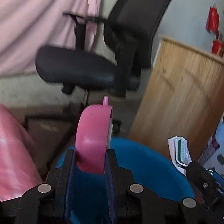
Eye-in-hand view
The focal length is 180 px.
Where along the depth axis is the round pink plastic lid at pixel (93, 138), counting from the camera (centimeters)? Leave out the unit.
11.4

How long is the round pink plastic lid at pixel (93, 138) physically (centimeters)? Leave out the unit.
5.1

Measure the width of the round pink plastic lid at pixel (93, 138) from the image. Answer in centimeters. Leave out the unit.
2.3

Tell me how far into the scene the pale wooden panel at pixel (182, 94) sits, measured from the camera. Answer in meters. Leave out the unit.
0.599

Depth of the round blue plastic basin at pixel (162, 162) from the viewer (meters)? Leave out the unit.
0.364

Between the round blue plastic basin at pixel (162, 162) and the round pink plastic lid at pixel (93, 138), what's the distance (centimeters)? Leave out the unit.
31.6

